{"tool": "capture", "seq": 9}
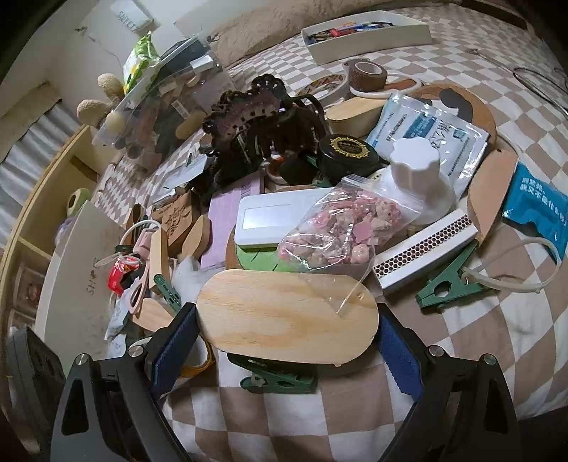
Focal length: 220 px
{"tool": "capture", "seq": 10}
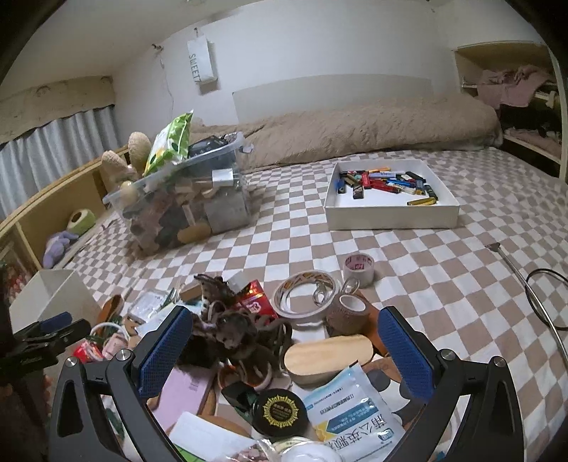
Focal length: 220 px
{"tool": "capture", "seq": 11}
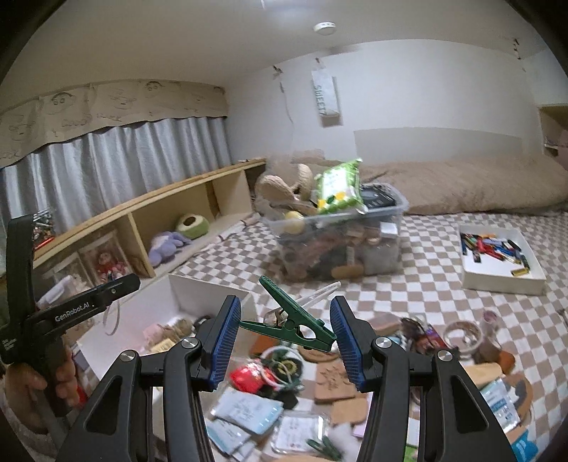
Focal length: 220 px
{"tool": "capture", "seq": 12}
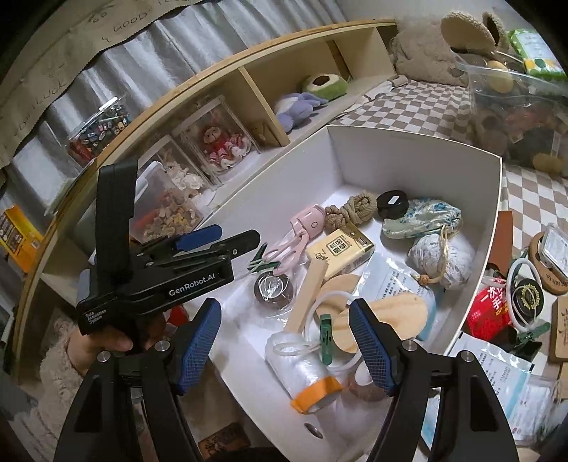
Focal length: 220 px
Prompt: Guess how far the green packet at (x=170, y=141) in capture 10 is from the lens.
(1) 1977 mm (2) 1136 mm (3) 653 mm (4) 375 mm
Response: 4

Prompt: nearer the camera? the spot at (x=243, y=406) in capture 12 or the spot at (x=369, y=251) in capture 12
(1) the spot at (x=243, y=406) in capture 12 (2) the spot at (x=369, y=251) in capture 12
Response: 1

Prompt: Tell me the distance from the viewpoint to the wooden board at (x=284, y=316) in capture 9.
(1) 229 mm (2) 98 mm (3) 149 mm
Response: 2

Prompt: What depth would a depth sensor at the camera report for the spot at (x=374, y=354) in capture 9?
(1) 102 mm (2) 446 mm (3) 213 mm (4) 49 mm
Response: 1

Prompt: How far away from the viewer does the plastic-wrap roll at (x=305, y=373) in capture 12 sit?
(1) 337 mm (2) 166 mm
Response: 2

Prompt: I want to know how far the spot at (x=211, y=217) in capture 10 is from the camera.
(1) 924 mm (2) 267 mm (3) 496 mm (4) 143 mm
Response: 3

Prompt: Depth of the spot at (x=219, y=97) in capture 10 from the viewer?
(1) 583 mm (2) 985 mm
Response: 2

